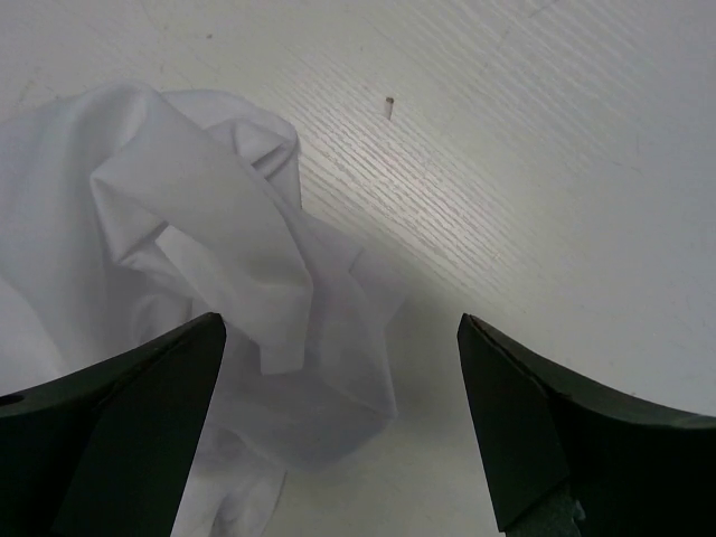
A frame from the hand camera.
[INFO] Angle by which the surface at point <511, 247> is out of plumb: 90 deg
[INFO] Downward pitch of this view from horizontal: 84 deg
